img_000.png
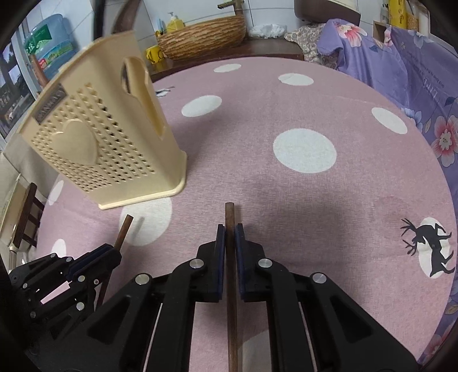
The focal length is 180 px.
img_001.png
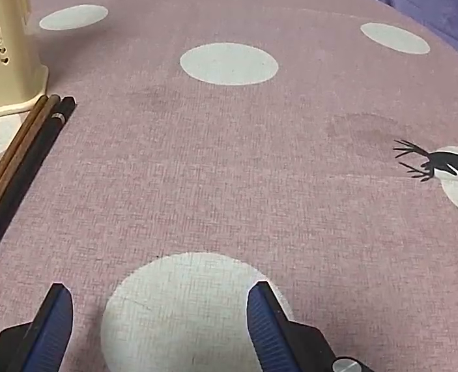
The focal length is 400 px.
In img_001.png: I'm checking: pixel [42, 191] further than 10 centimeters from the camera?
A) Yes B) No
A

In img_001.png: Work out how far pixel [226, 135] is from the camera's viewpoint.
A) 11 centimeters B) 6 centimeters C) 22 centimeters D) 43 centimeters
C

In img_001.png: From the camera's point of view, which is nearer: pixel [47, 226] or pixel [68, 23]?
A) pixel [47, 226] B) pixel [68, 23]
A

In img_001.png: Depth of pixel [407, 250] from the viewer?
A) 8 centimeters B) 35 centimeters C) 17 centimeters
C

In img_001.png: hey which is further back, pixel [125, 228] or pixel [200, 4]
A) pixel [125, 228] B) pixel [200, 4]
B

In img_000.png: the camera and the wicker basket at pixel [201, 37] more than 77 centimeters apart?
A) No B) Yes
A

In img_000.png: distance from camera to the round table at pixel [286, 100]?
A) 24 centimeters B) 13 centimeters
A

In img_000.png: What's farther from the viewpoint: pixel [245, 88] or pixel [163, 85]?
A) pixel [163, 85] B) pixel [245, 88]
A

